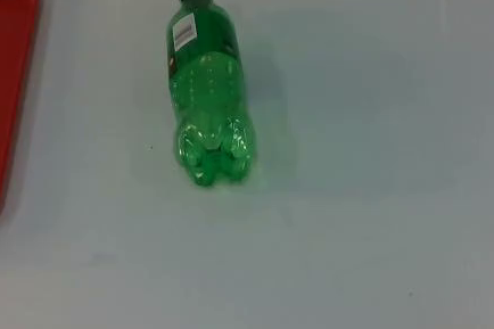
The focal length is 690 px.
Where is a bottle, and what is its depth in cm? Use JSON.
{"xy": [215, 134], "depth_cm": 50.8}
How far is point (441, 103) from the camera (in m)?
0.578
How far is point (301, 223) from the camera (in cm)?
50.6
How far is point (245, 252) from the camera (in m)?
0.493
